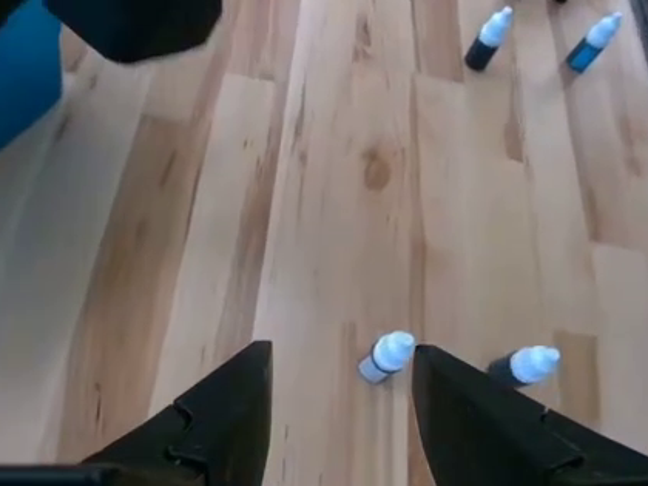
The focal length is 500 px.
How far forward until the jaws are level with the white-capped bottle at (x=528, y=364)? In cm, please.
13.2 centimeters
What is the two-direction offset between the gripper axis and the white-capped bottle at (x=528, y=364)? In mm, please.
103 millimeters right, then 72 millimeters down
